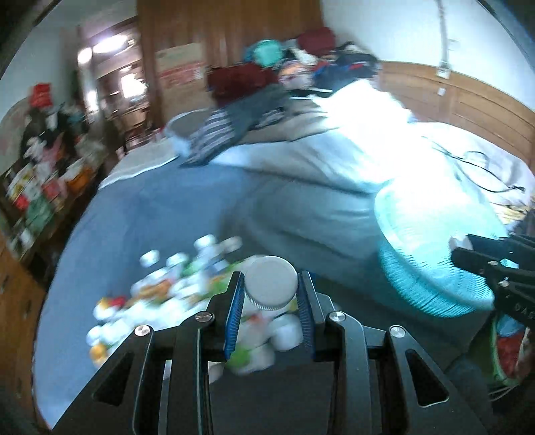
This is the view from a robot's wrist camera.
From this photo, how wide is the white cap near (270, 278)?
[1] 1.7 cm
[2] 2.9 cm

[2] 2.9 cm

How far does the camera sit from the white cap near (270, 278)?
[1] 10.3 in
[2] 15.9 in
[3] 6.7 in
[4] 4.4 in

[4] 4.4 in

